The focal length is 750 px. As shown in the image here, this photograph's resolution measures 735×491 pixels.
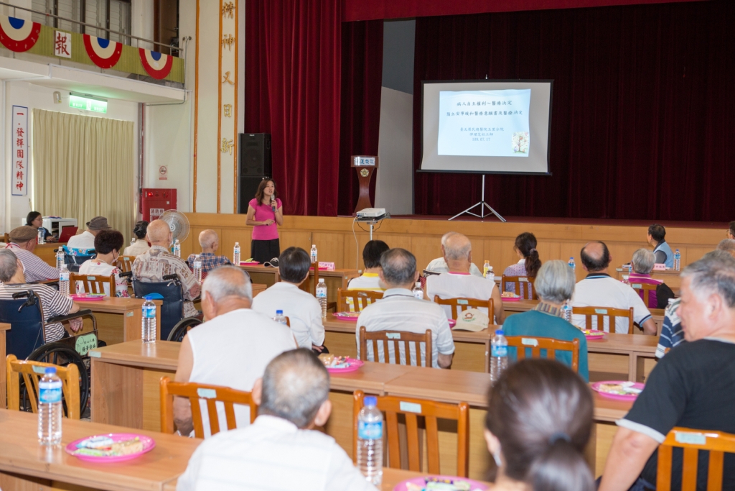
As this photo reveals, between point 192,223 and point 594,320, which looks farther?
point 192,223

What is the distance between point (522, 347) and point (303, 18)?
28.5 ft

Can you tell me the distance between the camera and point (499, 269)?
364 inches

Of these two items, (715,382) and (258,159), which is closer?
(715,382)

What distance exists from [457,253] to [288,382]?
3.25 m

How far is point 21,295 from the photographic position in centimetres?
427

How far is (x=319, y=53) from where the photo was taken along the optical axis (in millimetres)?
10852

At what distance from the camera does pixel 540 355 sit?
10.4 feet

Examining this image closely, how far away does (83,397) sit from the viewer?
4.46 meters

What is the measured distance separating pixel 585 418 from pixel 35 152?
35.1 ft

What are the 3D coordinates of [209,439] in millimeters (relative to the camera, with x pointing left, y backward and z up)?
(363, -1721, -444)

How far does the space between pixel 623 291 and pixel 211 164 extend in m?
8.25

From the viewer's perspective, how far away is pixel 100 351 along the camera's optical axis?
11.7ft

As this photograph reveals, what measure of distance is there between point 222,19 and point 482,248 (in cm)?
544

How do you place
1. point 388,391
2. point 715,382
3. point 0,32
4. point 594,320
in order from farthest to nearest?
point 0,32, point 594,320, point 388,391, point 715,382

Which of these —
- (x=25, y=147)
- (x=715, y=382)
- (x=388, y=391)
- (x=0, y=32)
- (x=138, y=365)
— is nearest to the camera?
(x=715, y=382)

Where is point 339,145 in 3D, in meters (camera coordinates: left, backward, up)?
(0.41, -10.92, 1.45)

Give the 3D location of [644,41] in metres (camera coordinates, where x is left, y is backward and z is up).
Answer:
(-4.09, -11.09, 3.01)

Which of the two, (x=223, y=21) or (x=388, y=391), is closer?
(x=388, y=391)

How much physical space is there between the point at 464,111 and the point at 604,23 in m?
3.06

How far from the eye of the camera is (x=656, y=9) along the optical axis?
10.9 m

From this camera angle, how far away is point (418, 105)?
12406 mm

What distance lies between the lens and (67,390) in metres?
2.65
